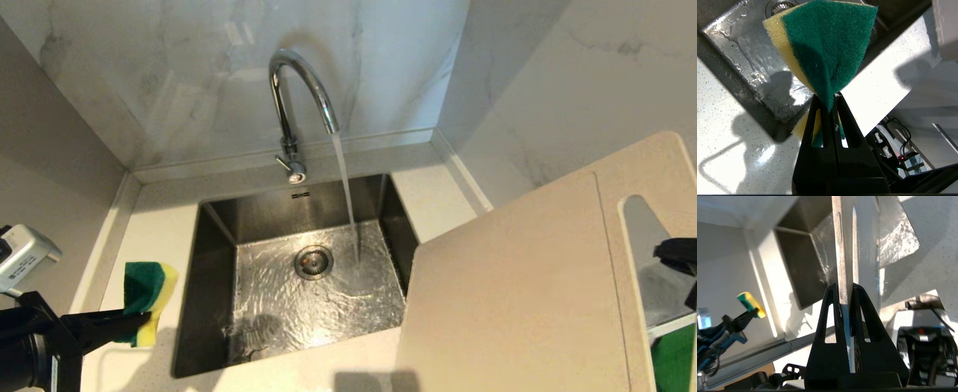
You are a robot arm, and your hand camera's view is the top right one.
farther one between pixel 701,58 and the green-and-yellow sponge located at 826,46: Pixel 701,58
distance camera to pixel 711,181: 28.6 centimetres
further back: pixel 912,62 or pixel 760,25: Pixel 760,25
which farther pixel 945,45 vs pixel 948,81: Pixel 948,81
pixel 872,84 depth value: 36.7 centimetres
